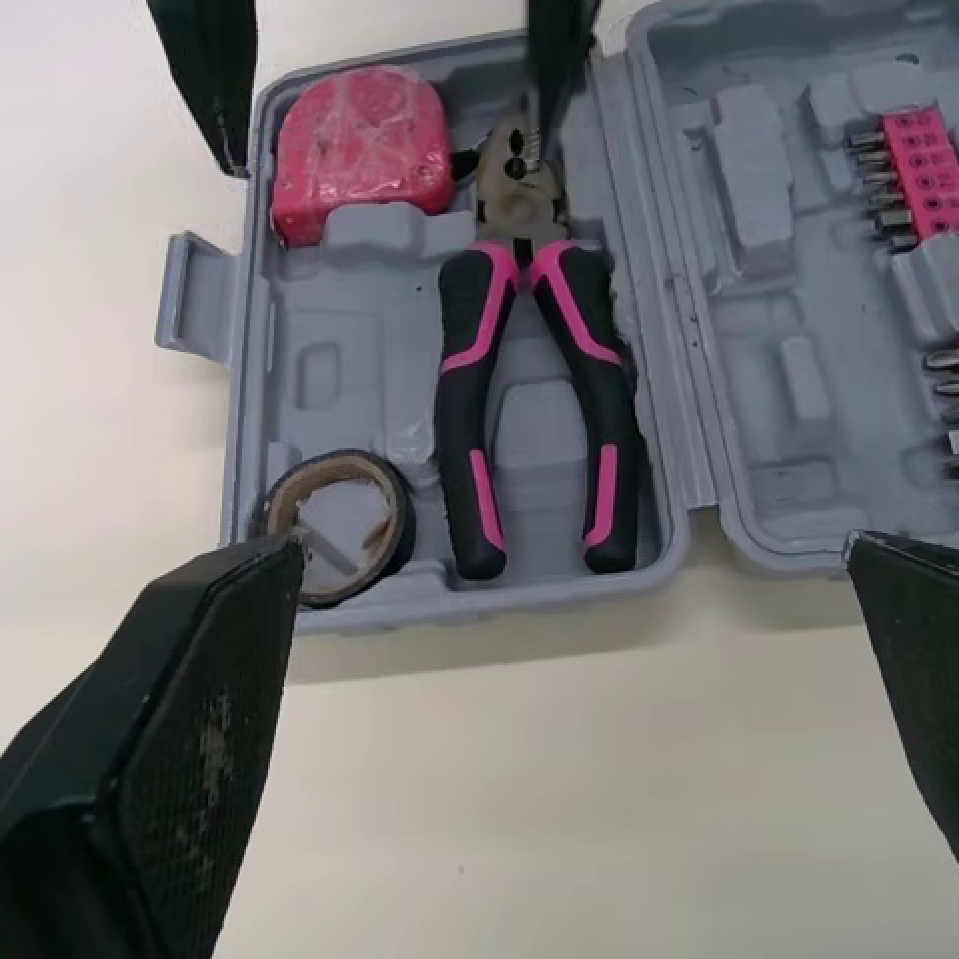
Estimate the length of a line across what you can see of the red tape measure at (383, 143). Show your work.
Real span ≈ 5.8 cm
Endpoints: (275, 171), (447, 127)
Apparent span = √((447 − 275)² + (171 − 127)²) = 178 px
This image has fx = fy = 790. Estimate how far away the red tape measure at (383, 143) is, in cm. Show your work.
Distance from the camera = focal length × real span / apparent span = 790 × 5.8 / 178 = 25.7 cm
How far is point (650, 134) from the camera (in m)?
0.24
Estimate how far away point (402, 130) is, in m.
0.25
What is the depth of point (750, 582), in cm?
19.9
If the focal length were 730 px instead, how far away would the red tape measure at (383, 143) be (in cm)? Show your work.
Distance from the camera = focal length × real span / apparent span = 730 × 5.8 / 178 = 23.8 cm
